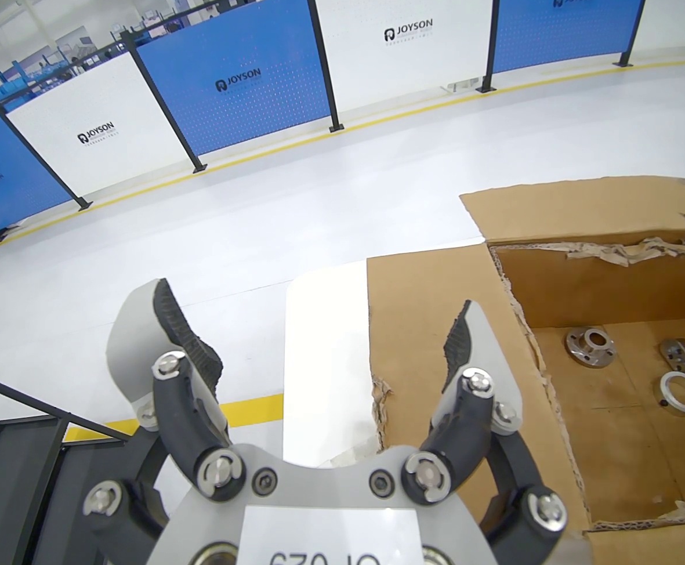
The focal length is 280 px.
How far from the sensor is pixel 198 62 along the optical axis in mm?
2139

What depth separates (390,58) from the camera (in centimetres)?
238.0

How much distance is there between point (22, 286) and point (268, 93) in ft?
8.665

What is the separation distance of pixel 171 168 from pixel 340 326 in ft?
10.026

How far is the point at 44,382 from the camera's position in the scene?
4.190 ft

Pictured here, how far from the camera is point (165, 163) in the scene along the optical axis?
2.619m

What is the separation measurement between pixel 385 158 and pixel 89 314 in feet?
7.562

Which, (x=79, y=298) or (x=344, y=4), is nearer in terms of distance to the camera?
(x=79, y=298)

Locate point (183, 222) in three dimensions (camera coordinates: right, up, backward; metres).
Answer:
(-1.232, 0.469, -2.052)

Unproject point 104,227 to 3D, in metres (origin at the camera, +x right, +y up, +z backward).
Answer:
(-2.108, 0.492, -2.239)

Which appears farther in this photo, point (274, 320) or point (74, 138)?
point (74, 138)

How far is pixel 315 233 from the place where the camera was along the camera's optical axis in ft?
5.514

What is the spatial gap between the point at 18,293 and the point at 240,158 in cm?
219.7

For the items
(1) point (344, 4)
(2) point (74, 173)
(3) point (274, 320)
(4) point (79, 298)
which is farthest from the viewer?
(2) point (74, 173)

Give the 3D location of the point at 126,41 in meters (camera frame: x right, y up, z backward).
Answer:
(-1.709, 1.930, -1.938)

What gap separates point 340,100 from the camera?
8.319 feet

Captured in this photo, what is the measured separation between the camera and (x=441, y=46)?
237.3cm

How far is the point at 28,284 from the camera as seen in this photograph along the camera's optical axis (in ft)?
6.251

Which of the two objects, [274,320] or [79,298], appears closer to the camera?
[274,320]

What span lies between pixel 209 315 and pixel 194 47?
222.8 centimetres

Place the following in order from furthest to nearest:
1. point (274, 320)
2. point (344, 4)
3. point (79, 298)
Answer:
point (344, 4) > point (79, 298) > point (274, 320)

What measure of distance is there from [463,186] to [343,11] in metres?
1.724

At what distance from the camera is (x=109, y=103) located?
2180 millimetres
